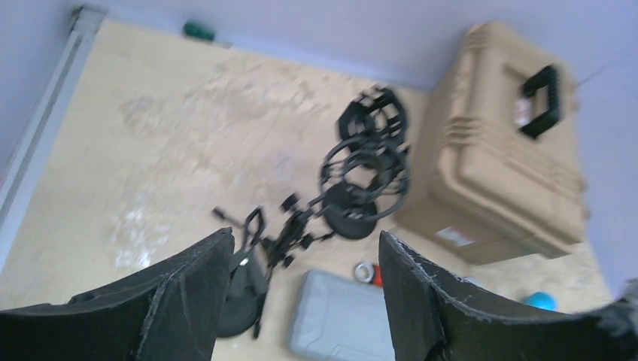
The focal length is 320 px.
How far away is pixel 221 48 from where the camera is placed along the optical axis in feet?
2.166

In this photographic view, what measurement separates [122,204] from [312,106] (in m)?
0.390

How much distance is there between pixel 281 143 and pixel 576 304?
2.304 ft

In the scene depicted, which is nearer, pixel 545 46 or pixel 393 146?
pixel 393 146

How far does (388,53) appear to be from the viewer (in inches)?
29.06

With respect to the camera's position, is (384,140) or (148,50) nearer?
(384,140)

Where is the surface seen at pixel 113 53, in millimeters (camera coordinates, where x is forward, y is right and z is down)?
(574, -377, -233)

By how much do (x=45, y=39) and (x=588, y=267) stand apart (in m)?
1.184

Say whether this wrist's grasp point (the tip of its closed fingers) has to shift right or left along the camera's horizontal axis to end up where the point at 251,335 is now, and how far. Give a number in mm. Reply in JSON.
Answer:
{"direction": "left", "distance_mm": 94}

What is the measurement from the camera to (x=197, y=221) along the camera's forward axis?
496 mm

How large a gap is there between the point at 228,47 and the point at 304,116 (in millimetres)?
218

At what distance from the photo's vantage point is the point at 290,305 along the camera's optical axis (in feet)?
1.599

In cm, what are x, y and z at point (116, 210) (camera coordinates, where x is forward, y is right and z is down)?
(46.5, -30.0, 4.0)

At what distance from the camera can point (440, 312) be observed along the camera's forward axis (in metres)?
0.073

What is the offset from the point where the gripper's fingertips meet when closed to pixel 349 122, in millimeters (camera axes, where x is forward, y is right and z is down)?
(258, 40, -101)

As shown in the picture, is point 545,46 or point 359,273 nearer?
point 359,273

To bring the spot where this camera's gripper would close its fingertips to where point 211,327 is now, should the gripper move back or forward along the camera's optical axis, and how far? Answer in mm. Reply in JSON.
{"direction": "back", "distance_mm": 32}

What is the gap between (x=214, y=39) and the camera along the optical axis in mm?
673

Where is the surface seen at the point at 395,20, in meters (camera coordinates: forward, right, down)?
(0.661, 0.147, -0.334)

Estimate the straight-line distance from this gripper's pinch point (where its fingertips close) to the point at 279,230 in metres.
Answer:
0.393

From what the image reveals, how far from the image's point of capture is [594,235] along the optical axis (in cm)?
77.9

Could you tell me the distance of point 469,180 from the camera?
436mm

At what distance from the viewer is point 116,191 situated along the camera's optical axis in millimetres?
476

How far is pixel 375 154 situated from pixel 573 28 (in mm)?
672

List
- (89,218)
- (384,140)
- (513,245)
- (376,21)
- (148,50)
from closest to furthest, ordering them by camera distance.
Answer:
(384,140) < (89,218) < (513,245) < (148,50) < (376,21)

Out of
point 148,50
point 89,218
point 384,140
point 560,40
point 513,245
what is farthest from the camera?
point 560,40

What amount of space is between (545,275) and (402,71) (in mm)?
558
